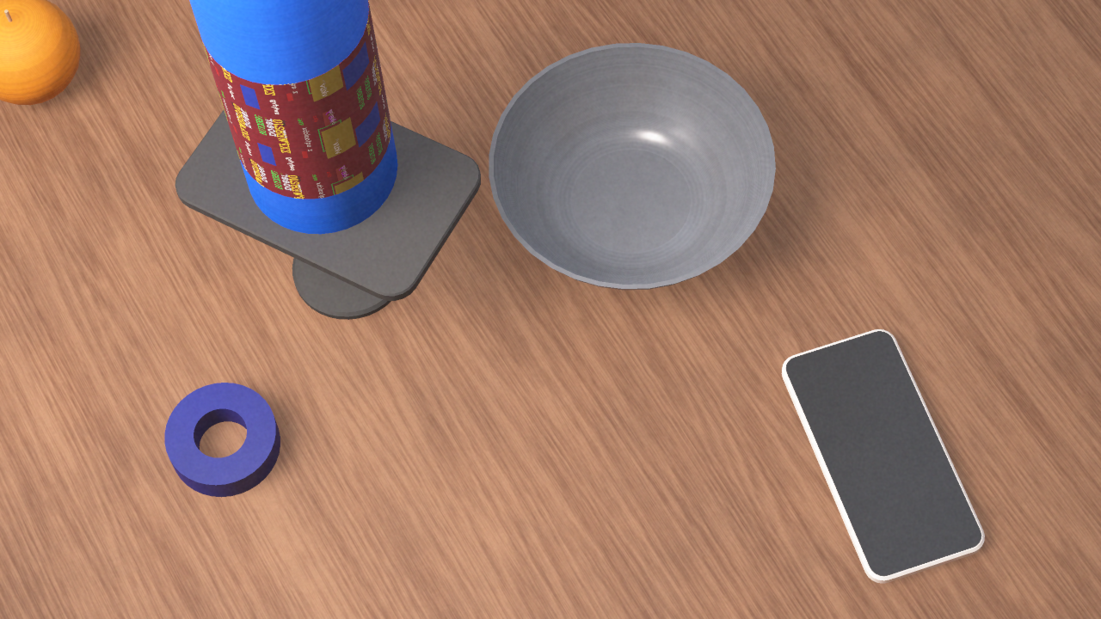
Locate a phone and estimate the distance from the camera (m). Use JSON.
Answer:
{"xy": [882, 456], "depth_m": 1.212}

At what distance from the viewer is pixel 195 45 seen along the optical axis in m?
1.37

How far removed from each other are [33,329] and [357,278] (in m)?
0.25

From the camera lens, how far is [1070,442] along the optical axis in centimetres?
122.2

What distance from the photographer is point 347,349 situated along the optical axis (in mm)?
1264

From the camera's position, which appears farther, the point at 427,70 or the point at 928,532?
the point at 427,70

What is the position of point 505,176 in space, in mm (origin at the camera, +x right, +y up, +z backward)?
(-28, 83, -1274)

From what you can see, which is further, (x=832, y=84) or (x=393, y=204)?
(x=832, y=84)

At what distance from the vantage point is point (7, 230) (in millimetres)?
1310

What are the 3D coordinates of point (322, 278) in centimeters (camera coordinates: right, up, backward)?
(-14.3, 1.9, -127.8)

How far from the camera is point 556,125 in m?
1.31

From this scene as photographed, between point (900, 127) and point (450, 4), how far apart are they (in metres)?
0.31

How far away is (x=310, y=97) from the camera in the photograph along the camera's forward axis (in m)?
1.05

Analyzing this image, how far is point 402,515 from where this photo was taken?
1.21m

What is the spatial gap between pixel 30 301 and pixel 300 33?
0.38m

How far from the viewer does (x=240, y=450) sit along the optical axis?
47.82 inches

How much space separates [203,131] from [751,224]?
36.9 centimetres

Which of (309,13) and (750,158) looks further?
(750,158)
